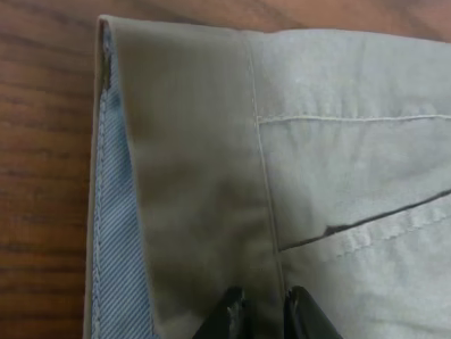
Operator: Compute the distance from the fingertips to the fabric near column 383, row 170. Measure in mm. No need to be exact. Leave out the unit.
Robot: 73
